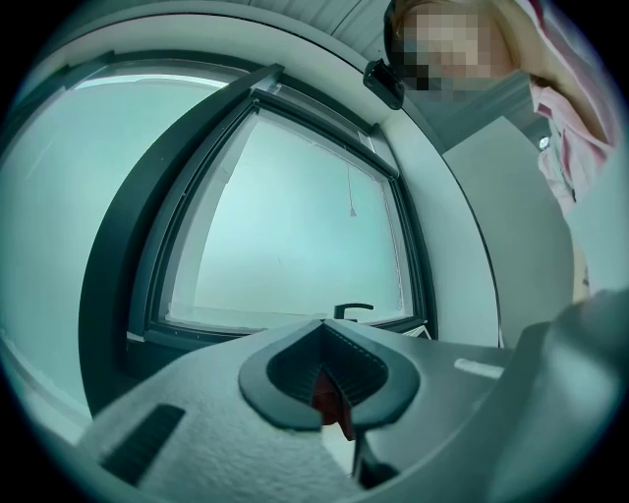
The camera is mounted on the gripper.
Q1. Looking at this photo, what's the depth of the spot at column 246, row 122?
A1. 415 mm

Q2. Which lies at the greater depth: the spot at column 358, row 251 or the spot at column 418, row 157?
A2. the spot at column 418, row 157

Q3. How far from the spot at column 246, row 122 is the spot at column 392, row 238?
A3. 800 mm

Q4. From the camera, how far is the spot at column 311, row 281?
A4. 387 mm

